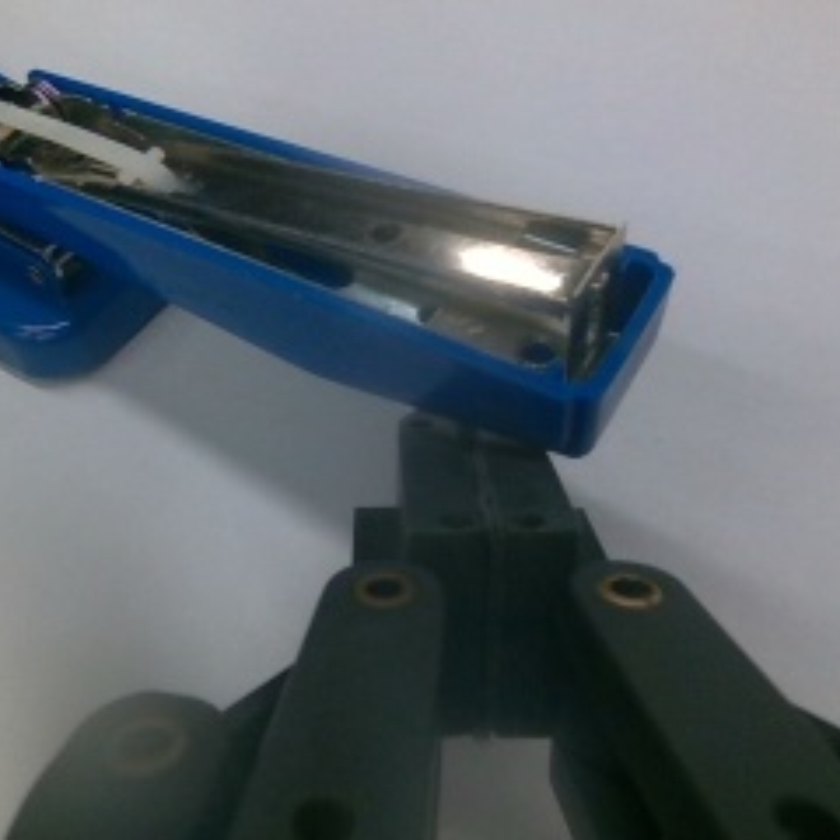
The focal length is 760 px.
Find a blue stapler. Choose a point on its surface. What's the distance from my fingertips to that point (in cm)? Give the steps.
Where the fingertips would meet: at (451, 463), depth ≈ 11.2 cm
Blue stapler: at (40, 208), depth ≈ 11.5 cm
Ahead = object depth - fingertip depth = 11.5 - 11.2 = 0.3 cm
Right of the fingertips ≈ -6.2 cm
Down from the fingertips ≈ -3.9 cm
Distance = √(ahead² + right² + down²) = √(0.3² + (-6.2)² + (-3.9)²) = 7.3 cm
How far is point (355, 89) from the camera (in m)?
0.181
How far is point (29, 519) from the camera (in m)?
0.117
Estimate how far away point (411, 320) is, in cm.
8.0
